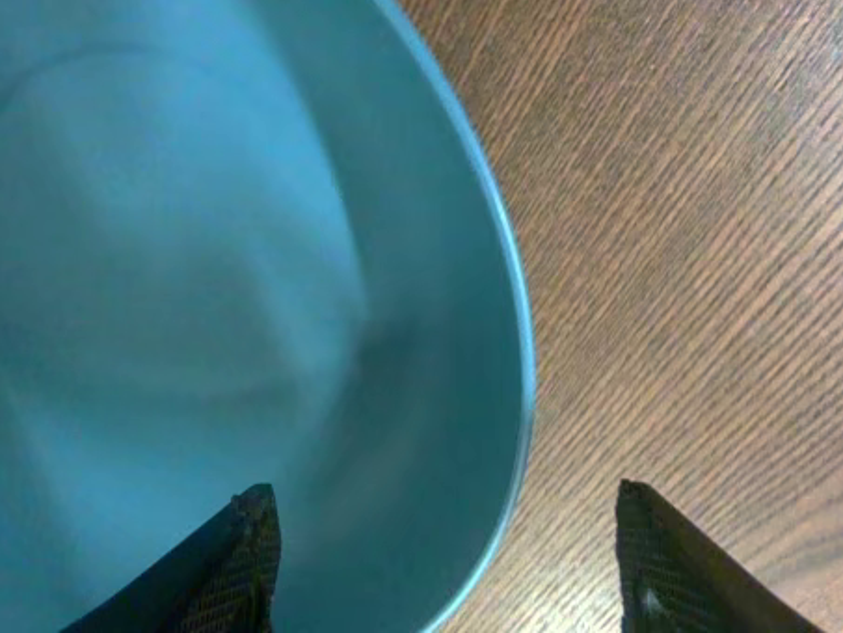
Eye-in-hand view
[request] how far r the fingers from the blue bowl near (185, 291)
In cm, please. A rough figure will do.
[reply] 10cm
